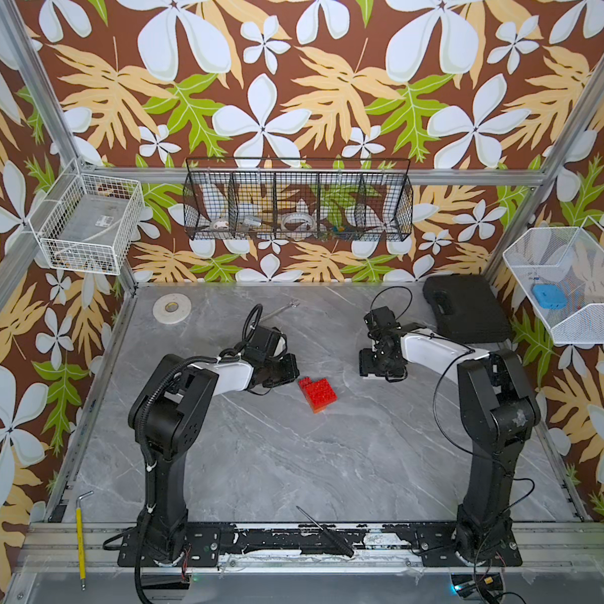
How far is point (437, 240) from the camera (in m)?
1.135
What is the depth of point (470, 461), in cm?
63.4
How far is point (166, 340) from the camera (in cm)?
109.4
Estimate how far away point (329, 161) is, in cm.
93.8
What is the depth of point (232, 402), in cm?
96.5
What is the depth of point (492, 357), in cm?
57.8
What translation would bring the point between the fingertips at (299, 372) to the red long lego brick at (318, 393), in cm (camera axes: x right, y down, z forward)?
4.9, 4.6, -6.0
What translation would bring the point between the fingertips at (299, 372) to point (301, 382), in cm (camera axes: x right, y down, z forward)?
0.5, 2.4, -2.1
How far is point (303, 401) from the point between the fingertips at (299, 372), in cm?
8.4
